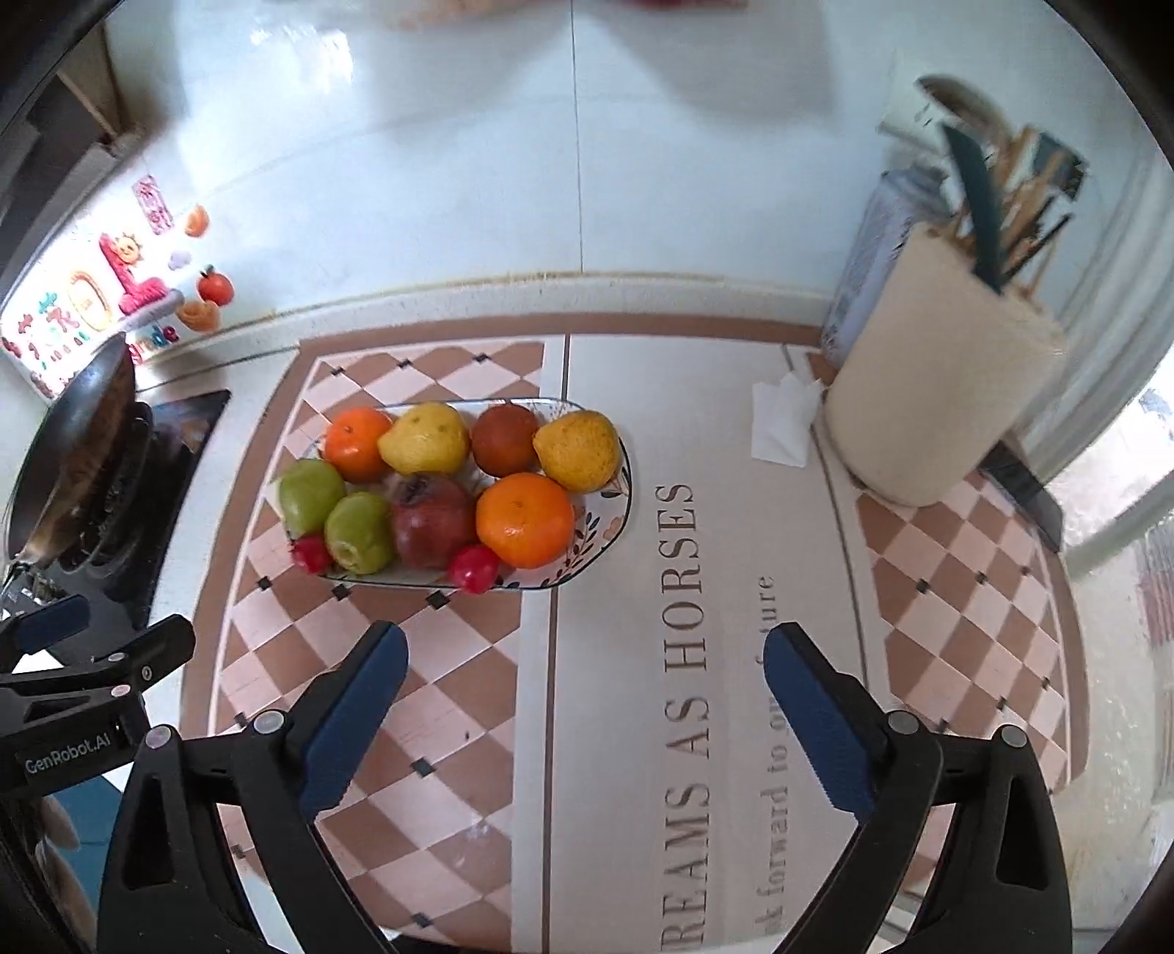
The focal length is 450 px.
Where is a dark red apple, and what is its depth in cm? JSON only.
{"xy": [434, 511], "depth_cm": 27.1}
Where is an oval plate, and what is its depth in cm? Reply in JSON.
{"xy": [601, 514], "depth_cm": 32.4}
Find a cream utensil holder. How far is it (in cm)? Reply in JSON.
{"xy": [947, 359], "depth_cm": 22.4}
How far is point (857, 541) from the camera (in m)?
0.325
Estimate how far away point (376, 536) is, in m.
0.281
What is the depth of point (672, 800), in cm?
24.0
